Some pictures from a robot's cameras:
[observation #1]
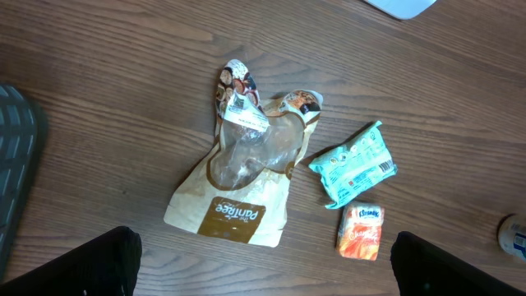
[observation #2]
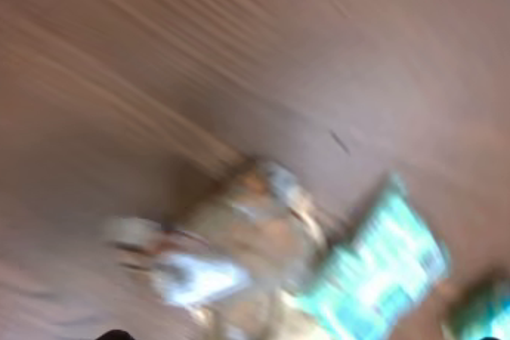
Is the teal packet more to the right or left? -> right
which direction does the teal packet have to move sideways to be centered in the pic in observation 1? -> left
